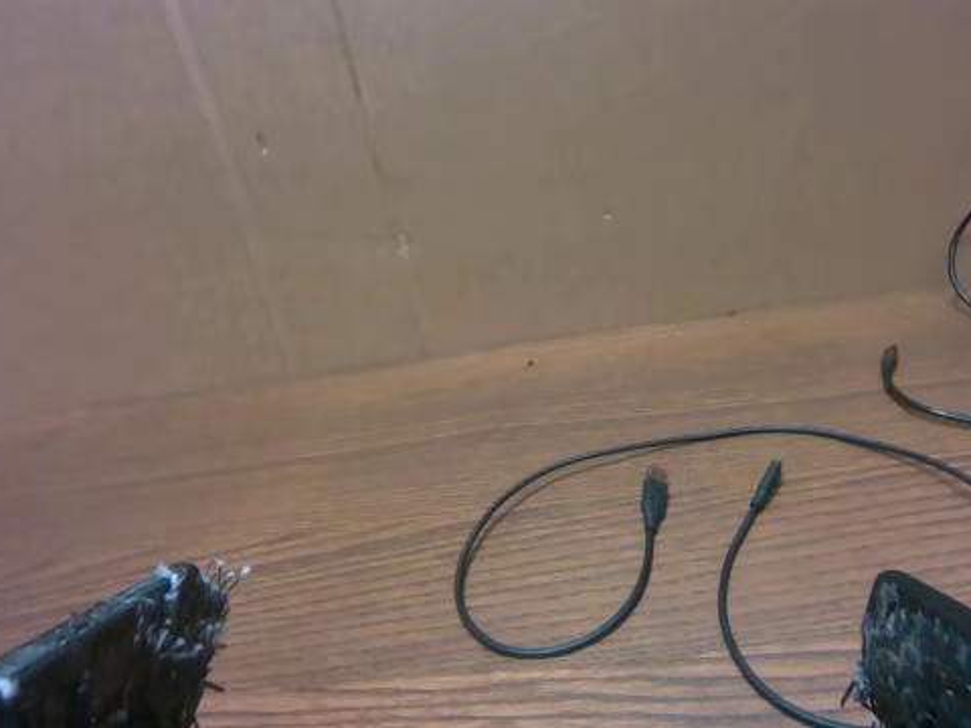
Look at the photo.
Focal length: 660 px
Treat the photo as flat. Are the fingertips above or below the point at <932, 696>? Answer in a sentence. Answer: The fingertips appear above the point at <932, 696> in the photo.
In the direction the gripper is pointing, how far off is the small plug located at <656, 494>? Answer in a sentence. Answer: Along the gripper's pointing direction, the small plug located at <656, 494> lies ahead of the fingertips by 255 mm.
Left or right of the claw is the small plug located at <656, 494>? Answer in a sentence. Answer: To reach the small plug located at <656, 494>, the hand has to go right.
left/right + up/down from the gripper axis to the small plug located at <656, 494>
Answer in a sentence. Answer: Aligning the claw with the small plug located at <656, 494> in the gripper's own frame takes 63 mm right and 166 mm down.
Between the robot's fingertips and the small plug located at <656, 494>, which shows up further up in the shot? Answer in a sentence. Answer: In the shot, the small plug located at <656, 494> appears further up.
